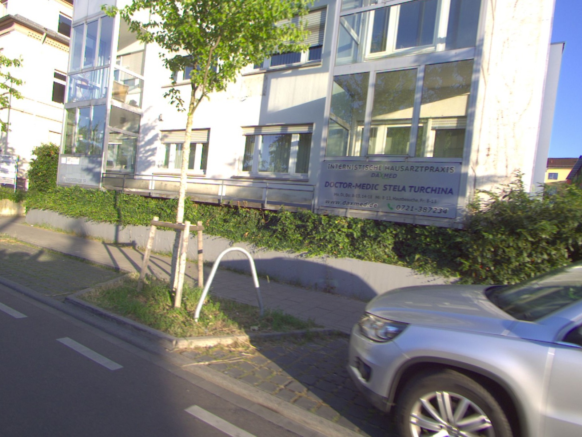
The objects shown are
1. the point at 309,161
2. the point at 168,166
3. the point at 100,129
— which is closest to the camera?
the point at 309,161

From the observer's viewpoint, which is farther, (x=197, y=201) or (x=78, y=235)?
(x=78, y=235)

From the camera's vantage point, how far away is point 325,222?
7.53m

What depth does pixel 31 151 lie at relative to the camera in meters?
17.4

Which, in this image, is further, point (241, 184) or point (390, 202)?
point (241, 184)

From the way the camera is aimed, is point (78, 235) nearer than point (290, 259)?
No

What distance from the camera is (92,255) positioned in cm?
862

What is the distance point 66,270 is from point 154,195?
13.8 feet

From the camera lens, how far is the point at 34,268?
698cm

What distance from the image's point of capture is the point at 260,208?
28.8ft

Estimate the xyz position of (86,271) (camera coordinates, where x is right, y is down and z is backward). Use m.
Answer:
(-4.11, 1.02, -7.17)

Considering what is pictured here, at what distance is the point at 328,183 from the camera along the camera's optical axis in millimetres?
7721

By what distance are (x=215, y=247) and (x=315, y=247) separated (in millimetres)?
2653

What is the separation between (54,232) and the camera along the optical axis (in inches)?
479

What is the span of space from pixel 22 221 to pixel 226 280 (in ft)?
40.6

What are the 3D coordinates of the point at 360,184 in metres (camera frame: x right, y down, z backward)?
(1.41, -0.67, -7.36)

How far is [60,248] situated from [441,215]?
901 cm

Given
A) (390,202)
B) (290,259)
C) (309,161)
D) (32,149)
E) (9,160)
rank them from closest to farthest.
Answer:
1. (390,202)
2. (290,259)
3. (309,161)
4. (9,160)
5. (32,149)

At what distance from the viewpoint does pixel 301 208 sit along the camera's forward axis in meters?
9.50

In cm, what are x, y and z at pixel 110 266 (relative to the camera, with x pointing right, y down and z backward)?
(-385, 98, -758)

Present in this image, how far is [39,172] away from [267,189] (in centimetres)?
1422

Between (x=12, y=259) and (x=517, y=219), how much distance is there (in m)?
9.70

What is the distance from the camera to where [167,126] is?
12730mm
